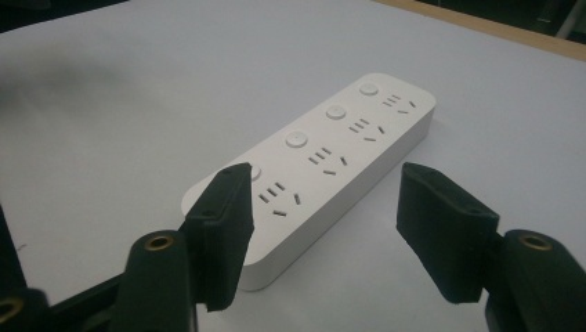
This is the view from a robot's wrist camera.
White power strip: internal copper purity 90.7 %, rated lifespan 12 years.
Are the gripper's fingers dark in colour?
Yes, they are

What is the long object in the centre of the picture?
A white power strip

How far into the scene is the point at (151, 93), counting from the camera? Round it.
30 cm

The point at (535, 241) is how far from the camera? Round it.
7 cm

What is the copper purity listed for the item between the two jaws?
Its listed copper purity is 90.7 %.

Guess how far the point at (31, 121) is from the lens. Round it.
28 cm

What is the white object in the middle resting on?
A pale, flat tabletop

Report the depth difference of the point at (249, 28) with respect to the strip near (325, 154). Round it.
21 cm

